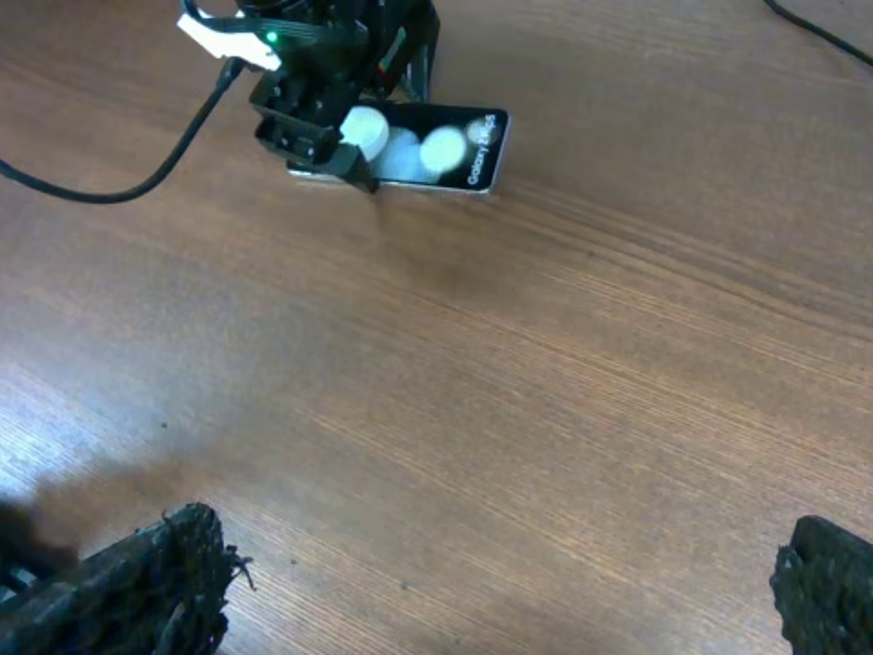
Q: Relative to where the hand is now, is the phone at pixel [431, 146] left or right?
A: left
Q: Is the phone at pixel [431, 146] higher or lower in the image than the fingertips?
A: In the image, the phone at pixel [431, 146] appears higher than the fingertips.
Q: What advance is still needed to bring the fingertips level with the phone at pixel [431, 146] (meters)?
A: Close to 0.373 meters.
